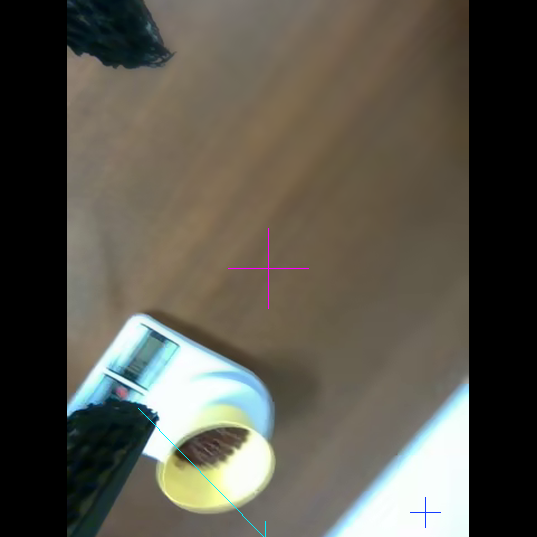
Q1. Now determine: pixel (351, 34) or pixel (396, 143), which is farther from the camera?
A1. pixel (396, 143)

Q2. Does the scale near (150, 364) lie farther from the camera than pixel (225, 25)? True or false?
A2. True

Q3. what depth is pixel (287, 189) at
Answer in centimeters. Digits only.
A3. 39.3

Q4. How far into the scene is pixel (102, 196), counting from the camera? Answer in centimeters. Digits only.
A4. 35.4

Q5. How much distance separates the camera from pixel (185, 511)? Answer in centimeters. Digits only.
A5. 53.4

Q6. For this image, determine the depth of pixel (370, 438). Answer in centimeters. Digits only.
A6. 56.7

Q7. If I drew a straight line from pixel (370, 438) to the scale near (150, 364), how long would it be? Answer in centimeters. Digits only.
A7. 35.9

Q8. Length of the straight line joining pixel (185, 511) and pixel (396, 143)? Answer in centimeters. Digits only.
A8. 56.4

